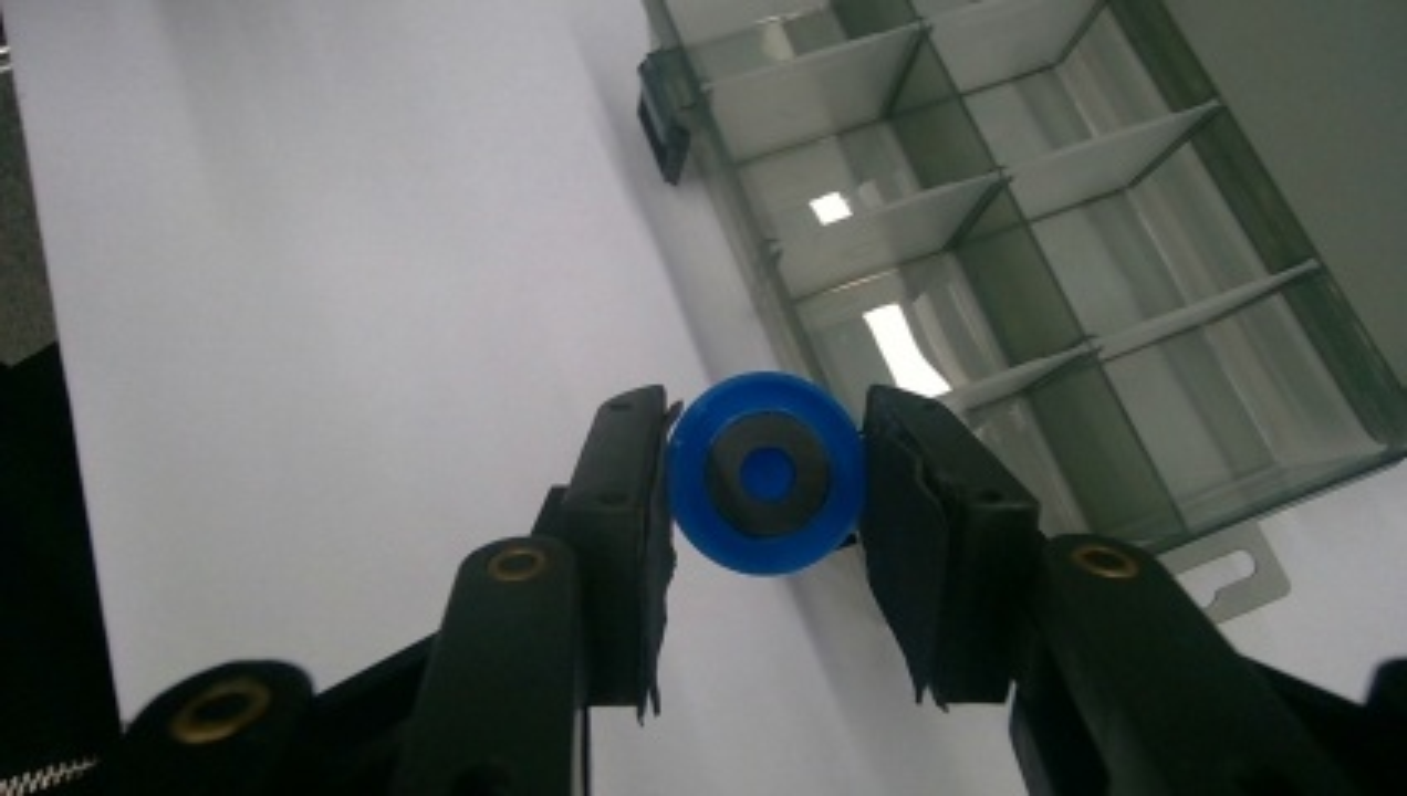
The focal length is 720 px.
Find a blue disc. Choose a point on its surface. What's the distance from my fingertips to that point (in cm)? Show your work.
Where the fingertips would meet: at (759, 439), depth ≈ 11.2 cm
Blue disc: at (754, 393), depth ≈ 9.0 cm
Forward = object depth − fingertip depth = 9.0 − 11.2 = -2.2 cm
Right of the fingertips ≈ -0.2 cm
Down from the fingertips ≈ -0.7 cm
Total distance = √(forward² + right² + down²) = √((-2.2)² + (-0.2)² + (-0.7)²) = 2.3 cm
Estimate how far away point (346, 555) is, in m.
0.194
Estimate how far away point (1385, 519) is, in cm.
20.2
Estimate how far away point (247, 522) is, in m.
0.196
